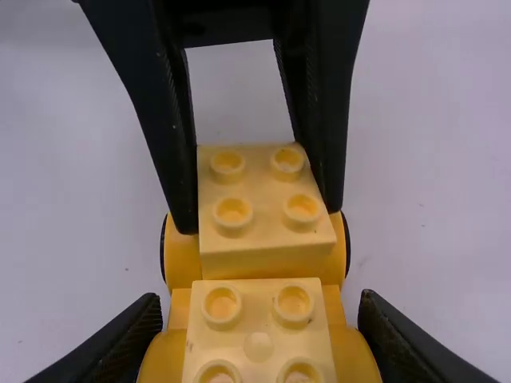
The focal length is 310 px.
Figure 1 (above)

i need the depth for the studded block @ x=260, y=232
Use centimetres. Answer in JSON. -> {"estimate_cm": 7.9}
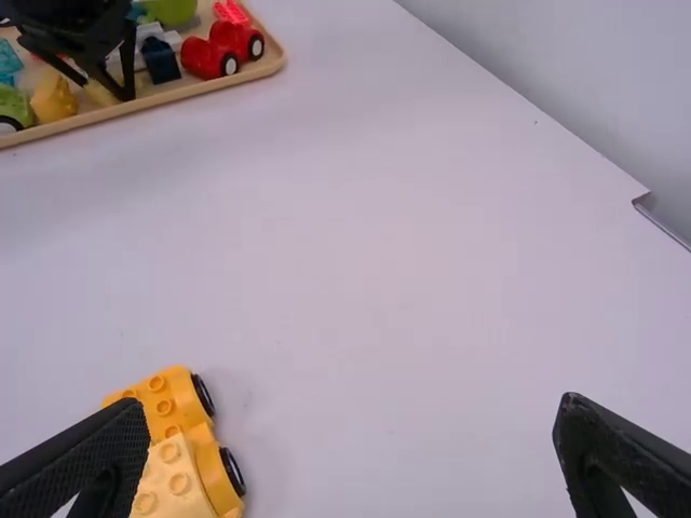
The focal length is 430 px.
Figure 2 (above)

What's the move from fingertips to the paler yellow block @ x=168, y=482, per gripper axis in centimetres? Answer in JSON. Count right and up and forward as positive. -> {"right_cm": -8.4, "up_cm": -10.5, "forward_cm": 6.1}
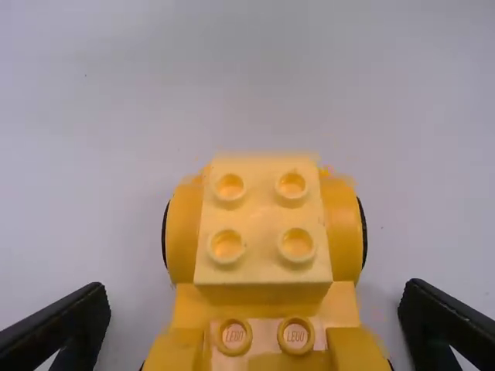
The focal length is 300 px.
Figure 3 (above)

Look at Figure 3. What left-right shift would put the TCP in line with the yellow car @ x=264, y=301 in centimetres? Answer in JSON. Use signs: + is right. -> {"right_cm": 0.2}
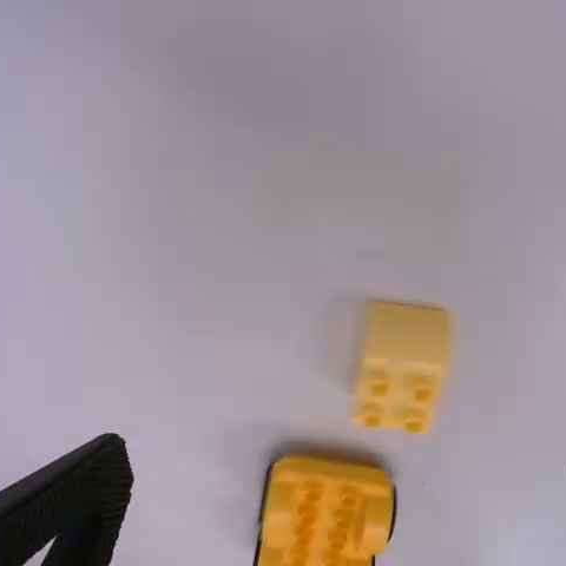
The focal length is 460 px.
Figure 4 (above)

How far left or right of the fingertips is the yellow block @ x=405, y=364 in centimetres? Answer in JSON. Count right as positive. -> {"right_cm": 2.0}
